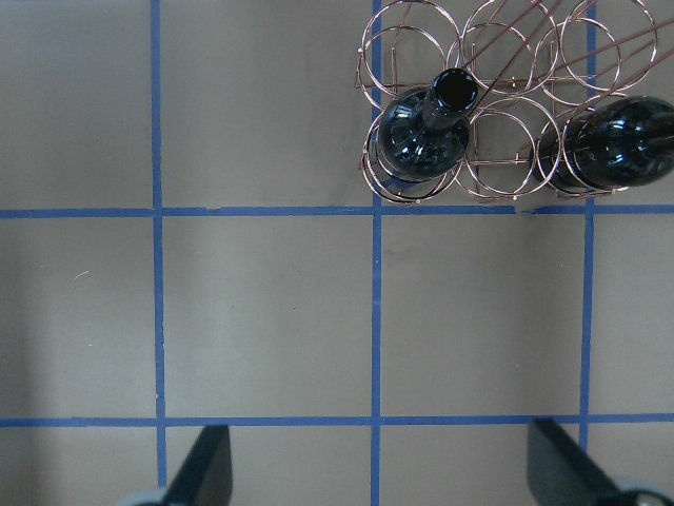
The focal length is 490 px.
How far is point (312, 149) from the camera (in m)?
0.54
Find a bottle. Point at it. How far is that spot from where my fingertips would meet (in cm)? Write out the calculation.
Where the fingertips would meet: pixel (376, 433), depth ≈ 16.0 cm
Bottle: pixel (422, 137), depth ≈ 35.9 cm
Forward = object depth − fingertip depth = 35.9 − 16.0 = 19.9 cm
Right of the fingertips ≈ 4.8 cm
Down from the fingertips ≈ -14.3 cm
Straight-line distance = √(forward² + right² + down²) = √(19.9² + 4.8² + (-14.3)²) = 25.0 cm
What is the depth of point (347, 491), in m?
0.56
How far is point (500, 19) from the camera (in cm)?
53.7
